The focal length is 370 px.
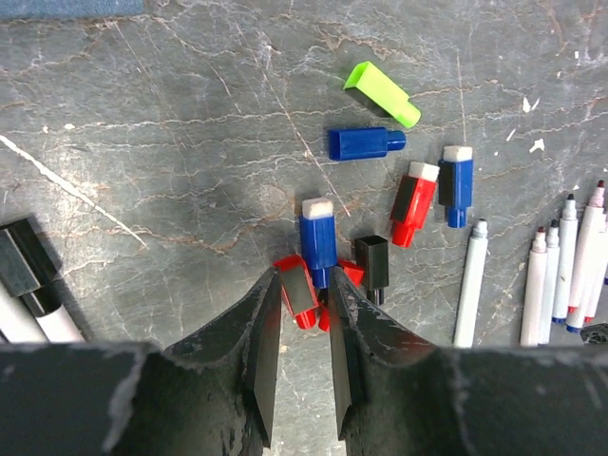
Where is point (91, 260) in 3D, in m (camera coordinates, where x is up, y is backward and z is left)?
(-0.013, -0.140, 0.083)

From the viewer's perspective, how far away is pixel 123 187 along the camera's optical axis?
13.8 cm

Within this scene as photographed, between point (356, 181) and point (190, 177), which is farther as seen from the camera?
point (356, 181)

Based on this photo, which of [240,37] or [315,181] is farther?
[315,181]

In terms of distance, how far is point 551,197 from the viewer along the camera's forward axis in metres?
0.22

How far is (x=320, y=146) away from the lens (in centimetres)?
16.2

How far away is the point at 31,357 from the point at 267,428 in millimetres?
72

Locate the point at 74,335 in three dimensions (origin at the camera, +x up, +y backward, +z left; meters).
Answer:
(-0.041, -0.137, 0.088)

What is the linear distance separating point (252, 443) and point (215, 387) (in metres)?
0.04

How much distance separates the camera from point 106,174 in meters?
0.14

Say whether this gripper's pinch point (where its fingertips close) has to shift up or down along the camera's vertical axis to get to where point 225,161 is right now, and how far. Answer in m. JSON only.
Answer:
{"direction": "up", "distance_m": 0.046}

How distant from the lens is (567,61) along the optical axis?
0.657 feet

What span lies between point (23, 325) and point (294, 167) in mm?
117

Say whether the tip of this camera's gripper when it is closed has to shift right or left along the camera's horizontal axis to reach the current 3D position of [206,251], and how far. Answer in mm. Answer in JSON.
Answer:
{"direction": "left", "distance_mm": 41}

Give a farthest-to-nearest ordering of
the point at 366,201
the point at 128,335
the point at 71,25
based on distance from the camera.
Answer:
the point at 366,201
the point at 128,335
the point at 71,25

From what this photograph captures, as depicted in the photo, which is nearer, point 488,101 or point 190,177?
point 190,177

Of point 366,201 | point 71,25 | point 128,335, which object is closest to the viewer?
point 71,25

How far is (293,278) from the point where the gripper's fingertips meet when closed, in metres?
0.01

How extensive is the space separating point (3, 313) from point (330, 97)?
0.15 metres

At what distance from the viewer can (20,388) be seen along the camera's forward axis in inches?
1.26

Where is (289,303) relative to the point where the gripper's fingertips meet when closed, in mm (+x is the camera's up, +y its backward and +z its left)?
(-14, -12, 7)

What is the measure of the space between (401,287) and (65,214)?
0.16 metres

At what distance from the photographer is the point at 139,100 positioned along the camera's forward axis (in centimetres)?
13.3

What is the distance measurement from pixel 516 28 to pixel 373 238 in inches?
5.04

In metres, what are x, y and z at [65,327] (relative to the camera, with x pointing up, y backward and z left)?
(-0.037, -0.134, 0.090)

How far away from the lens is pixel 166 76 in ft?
0.44

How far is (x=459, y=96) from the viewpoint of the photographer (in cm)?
18.1
